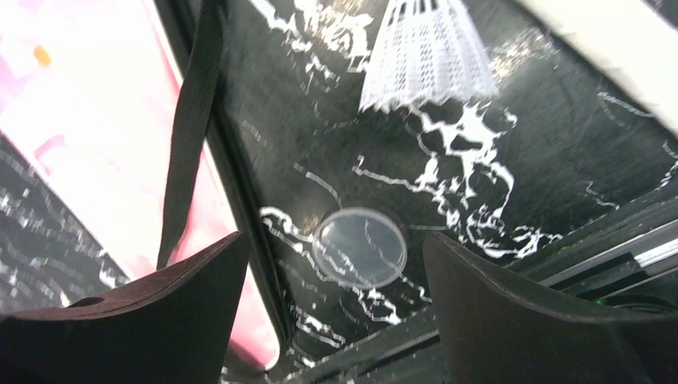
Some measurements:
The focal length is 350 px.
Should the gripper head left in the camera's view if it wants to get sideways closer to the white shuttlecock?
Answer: No
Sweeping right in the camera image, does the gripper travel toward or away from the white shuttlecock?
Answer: Toward
